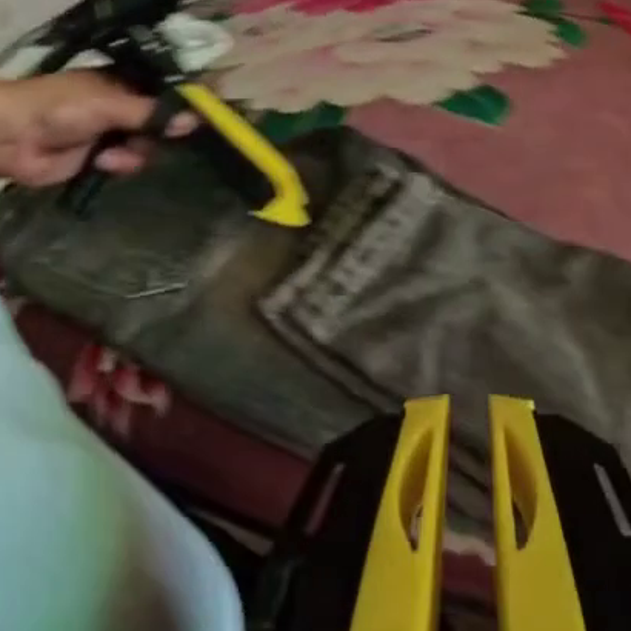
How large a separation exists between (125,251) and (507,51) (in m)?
0.646

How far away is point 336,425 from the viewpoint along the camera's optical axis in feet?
0.965

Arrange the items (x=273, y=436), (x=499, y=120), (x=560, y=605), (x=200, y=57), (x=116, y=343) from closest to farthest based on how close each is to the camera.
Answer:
1. (x=560, y=605)
2. (x=273, y=436)
3. (x=116, y=343)
4. (x=499, y=120)
5. (x=200, y=57)

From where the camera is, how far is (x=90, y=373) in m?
0.404

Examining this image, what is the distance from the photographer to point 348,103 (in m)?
0.562

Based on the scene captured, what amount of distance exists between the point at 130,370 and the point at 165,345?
0.173 ft

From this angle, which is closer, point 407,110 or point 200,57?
point 407,110

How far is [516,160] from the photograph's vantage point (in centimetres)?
43.7

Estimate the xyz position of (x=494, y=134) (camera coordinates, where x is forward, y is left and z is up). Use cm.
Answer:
(47.3, -19.7, 22.5)

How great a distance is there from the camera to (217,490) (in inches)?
12.45

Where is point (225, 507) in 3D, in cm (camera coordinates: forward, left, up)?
(31.1, 7.5, -13.8)

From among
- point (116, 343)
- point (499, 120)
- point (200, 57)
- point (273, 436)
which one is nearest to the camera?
point (273, 436)

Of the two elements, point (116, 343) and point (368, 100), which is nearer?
point (116, 343)

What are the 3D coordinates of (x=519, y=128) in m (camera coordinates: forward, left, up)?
(0.477, -0.231, 0.242)

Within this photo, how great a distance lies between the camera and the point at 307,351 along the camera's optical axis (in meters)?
0.327

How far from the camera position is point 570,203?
385mm

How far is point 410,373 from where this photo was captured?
0.292 m

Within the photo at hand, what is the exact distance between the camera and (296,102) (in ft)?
1.937

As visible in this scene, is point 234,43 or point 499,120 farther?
point 234,43

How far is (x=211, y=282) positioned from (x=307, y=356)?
0.397 ft

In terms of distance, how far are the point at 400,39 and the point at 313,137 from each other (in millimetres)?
422

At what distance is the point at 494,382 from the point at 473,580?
0.446 ft

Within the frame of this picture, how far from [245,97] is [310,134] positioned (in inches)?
10.05
